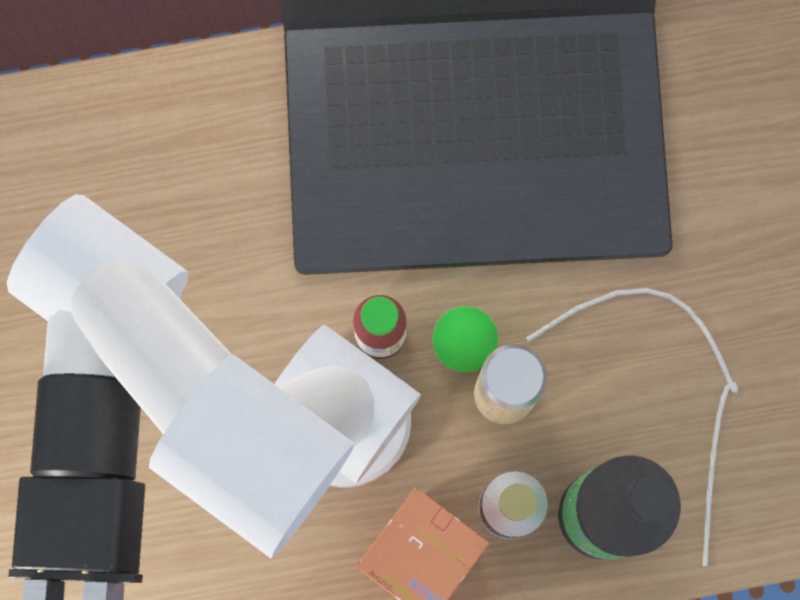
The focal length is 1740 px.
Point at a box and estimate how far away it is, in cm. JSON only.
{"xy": [422, 551], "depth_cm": 130.0}
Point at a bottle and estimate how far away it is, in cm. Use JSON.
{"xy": [513, 505], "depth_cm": 139.2}
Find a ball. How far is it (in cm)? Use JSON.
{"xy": [464, 338], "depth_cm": 147.0}
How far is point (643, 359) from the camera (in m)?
1.52
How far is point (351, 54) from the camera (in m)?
1.55
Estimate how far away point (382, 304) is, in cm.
142.1
